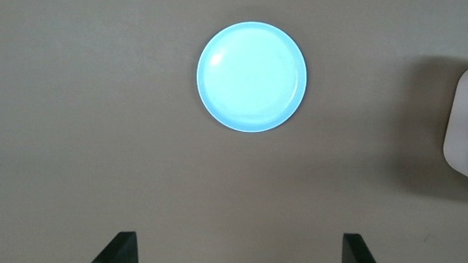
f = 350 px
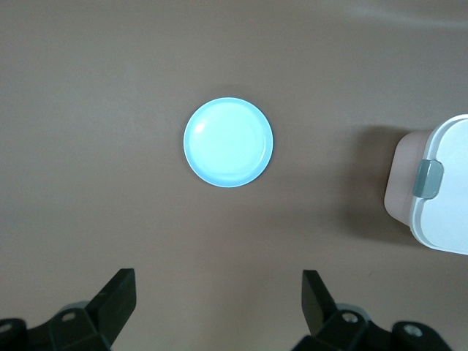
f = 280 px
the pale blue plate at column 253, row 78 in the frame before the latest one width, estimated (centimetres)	18.8
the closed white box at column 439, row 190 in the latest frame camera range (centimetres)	48.0
